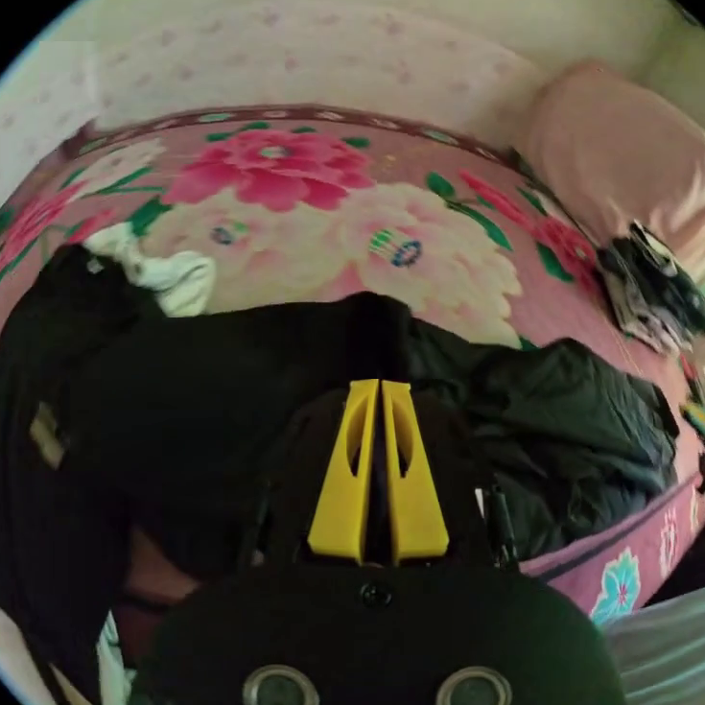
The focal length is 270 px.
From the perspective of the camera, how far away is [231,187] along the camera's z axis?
0.530 metres

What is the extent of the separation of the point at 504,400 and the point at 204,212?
1.991ft

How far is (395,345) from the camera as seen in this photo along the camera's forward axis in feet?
0.868

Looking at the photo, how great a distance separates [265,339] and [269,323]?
0.023 metres

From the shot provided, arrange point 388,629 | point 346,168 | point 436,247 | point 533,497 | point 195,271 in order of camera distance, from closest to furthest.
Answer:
point 388,629 → point 533,497 → point 195,271 → point 436,247 → point 346,168

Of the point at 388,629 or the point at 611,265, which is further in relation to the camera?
the point at 611,265

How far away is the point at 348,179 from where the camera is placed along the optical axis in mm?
610

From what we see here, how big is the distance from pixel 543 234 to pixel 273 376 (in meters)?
0.913

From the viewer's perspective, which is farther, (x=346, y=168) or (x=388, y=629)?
(x=346, y=168)

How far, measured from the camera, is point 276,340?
0.285 m

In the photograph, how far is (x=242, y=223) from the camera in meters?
0.458

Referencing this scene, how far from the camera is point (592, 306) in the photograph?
54.8 centimetres

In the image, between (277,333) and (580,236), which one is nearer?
(277,333)

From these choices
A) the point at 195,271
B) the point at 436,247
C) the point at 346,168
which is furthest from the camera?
the point at 346,168

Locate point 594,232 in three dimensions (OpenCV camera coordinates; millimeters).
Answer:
(990, -551, 795)

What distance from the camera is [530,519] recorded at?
206 mm

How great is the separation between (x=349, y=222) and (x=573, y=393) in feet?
1.572

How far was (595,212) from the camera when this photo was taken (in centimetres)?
76.6

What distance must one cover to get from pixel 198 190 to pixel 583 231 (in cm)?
139.1

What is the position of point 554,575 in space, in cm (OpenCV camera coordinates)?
(26.0, 28.5, 20.5)

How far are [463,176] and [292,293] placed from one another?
0.820 meters

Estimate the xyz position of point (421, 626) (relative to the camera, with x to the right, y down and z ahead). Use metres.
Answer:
(0.012, 0.051, 0.032)

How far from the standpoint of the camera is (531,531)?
0.199m
